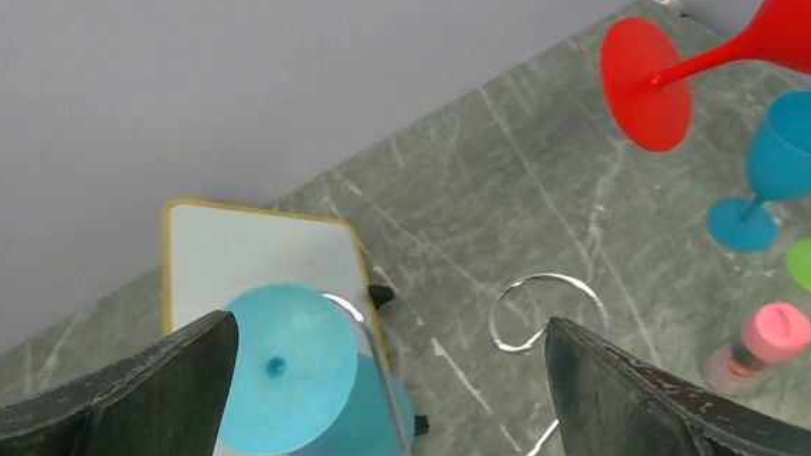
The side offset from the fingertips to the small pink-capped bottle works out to 30.0 centimeters right.
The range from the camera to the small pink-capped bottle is 44.0 centimeters.
